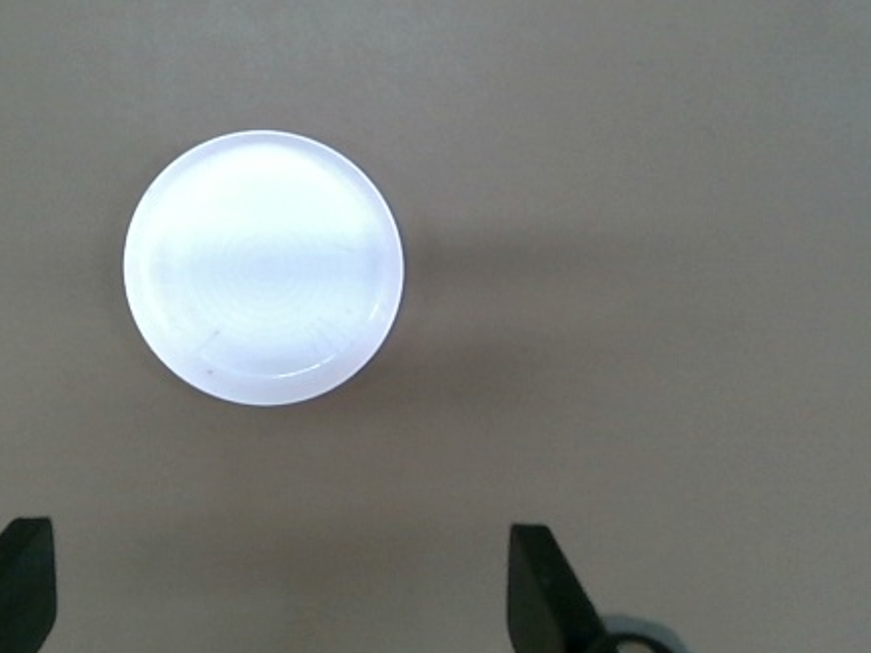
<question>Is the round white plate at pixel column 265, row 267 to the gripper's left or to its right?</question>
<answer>For the round white plate at pixel column 265, row 267, it's left.</answer>
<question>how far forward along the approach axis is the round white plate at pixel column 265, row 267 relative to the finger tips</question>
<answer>About 36.3 centimetres, forward only.</answer>
